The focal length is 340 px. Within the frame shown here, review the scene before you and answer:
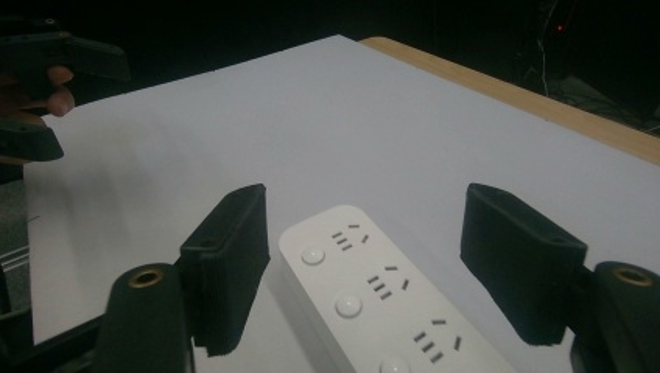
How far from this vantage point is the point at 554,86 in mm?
1810

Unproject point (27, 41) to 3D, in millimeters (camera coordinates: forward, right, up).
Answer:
(234, -210, 101)

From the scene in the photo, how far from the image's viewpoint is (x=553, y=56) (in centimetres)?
172.1

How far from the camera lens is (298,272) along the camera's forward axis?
0.212 metres

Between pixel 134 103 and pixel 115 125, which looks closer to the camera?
pixel 115 125

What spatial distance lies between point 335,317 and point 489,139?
0.284 meters

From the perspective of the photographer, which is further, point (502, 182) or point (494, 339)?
point (502, 182)

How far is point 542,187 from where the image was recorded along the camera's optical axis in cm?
31.5

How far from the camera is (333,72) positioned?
0.516 m

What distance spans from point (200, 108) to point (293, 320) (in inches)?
12.68

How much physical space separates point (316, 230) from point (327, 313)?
62 mm

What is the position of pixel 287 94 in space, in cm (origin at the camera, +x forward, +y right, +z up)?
(46.3, -5.8, 12.6)

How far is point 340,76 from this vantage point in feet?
1.651

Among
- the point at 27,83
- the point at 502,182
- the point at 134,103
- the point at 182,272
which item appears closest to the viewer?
the point at 182,272

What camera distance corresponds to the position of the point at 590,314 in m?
0.064

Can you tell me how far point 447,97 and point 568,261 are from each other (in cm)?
41.5

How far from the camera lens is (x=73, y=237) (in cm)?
27.7
